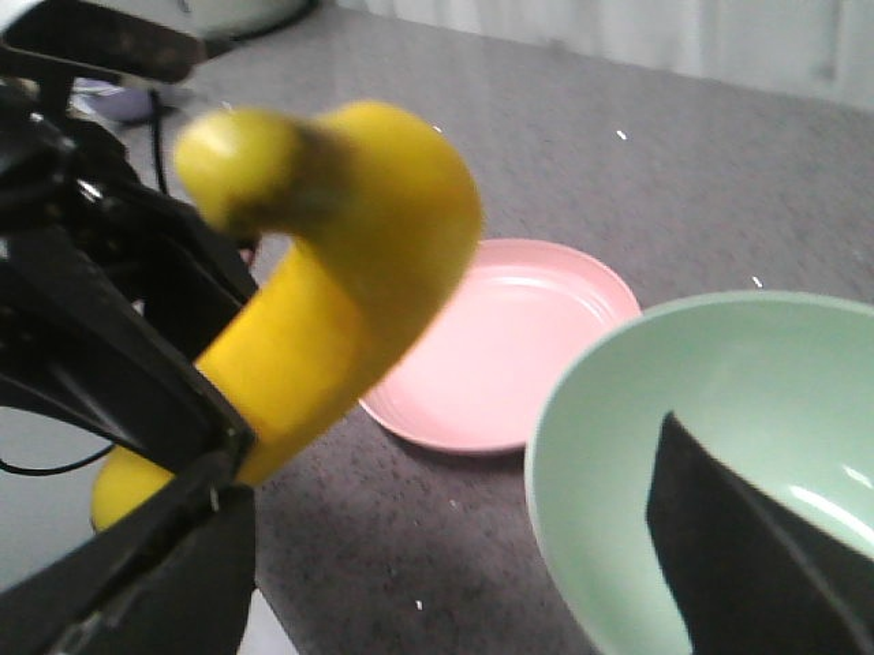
| required lateral move for the plate seen at (533,300) | right |
| end effector approach offset of the plate seen at (533,300) (centimetres) | 36.4 |
